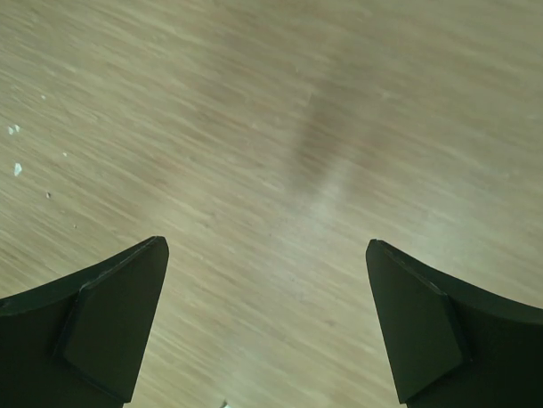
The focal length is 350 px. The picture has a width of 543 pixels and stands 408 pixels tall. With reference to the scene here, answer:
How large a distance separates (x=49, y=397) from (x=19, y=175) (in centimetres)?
38.8

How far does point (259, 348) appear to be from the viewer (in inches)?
13.32

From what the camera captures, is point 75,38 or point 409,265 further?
point 75,38

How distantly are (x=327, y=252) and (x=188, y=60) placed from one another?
0.665 feet

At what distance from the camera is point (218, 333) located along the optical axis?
1.144 feet

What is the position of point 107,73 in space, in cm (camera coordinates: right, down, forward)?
(-15.3, -12.2, 32.2)

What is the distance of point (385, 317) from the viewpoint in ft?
0.41

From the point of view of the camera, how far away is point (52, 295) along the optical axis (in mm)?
82

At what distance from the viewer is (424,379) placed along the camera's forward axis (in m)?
0.09

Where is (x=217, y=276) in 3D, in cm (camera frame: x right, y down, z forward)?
(-5.2, 6.9, 33.4)

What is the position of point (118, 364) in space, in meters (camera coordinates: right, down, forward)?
(-0.046, 0.049, 0.105)

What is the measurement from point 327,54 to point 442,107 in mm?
93

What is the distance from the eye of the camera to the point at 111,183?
34.7 centimetres

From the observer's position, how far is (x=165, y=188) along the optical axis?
12.99 inches

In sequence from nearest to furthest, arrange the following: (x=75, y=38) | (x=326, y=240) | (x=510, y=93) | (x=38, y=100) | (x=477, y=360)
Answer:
(x=477, y=360) → (x=510, y=93) → (x=326, y=240) → (x=75, y=38) → (x=38, y=100)

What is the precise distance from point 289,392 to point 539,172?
28.4cm

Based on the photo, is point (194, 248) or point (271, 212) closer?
point (271, 212)

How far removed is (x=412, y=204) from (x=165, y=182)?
0.718ft

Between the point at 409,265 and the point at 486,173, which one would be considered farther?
the point at 486,173

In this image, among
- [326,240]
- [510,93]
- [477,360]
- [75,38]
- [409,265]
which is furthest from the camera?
[75,38]

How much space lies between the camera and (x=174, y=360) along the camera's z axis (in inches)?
14.66

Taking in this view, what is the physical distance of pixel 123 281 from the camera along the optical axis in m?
0.11

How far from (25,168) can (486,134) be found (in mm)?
440
